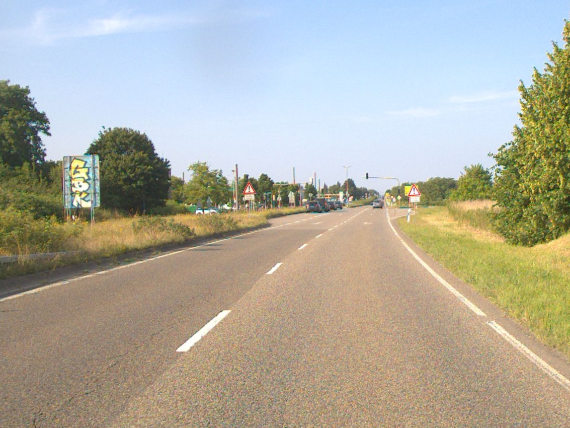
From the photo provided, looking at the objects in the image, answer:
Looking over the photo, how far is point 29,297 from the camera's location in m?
13.1

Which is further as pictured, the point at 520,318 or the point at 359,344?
the point at 520,318

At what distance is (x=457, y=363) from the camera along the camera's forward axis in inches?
302

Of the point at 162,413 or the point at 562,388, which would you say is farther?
the point at 562,388

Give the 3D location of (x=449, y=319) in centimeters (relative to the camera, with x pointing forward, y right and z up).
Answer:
(1048, 214, -132)

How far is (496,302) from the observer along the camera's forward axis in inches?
476

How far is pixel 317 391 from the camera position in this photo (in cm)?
655

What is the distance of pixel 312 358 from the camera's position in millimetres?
8024

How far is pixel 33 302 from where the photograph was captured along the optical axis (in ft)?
40.9

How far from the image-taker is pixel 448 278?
15839 millimetres

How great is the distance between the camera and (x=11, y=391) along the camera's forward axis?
6692 mm

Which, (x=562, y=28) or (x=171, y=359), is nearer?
(x=171, y=359)

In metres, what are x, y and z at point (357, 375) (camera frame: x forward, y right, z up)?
(7.15, 0.64, -1.36)

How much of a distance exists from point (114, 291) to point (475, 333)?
21.9 feet

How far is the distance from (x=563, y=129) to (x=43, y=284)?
1656 centimetres

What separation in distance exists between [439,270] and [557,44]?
13.5m

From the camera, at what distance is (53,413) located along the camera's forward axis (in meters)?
5.96

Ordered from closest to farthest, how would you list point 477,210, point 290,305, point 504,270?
point 290,305
point 504,270
point 477,210

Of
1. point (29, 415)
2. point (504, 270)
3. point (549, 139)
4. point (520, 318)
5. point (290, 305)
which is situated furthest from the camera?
point (549, 139)

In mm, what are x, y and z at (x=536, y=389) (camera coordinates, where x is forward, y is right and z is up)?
(6583, 2073, -1388)

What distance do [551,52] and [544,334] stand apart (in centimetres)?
2036

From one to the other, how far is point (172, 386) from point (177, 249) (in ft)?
61.3

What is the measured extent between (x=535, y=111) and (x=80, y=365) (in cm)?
2304
